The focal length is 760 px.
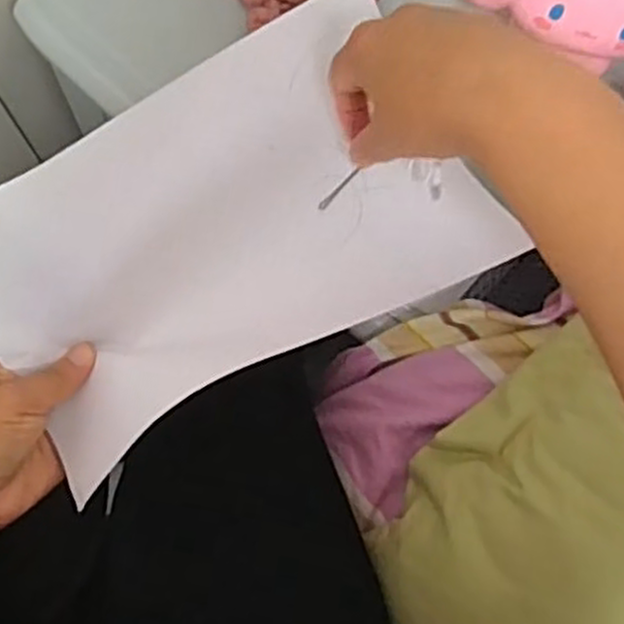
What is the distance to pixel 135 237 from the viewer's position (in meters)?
0.421

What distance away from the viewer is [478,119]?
316 mm

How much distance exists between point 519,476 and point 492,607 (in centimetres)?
7.8

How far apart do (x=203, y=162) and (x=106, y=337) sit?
0.119 metres

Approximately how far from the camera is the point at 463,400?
54.2cm

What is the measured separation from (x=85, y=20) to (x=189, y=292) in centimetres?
32.8

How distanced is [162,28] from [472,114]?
0.407m

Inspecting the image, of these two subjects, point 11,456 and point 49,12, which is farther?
point 49,12

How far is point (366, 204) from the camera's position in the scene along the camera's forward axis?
1.489ft

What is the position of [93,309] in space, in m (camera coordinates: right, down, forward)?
(-0.128, -0.002, 0.430)

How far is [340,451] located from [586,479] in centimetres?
17.9

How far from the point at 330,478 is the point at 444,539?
8.9cm

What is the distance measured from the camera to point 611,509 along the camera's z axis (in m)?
0.445

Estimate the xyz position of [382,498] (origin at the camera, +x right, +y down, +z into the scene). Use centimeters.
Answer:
(4.7, 13.1, 57.0)

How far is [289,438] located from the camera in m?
0.562

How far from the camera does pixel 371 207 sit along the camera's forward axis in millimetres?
451

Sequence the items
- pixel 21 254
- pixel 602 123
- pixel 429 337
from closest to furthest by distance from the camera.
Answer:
1. pixel 602 123
2. pixel 21 254
3. pixel 429 337

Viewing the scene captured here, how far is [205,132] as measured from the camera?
0.418 metres

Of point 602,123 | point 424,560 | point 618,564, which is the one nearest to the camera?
point 602,123

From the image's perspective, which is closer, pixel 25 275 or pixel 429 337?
pixel 25 275

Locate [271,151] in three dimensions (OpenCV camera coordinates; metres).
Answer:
(-0.025, -0.095, 0.441)

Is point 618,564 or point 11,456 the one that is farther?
point 618,564

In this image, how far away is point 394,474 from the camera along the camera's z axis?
56.1 cm
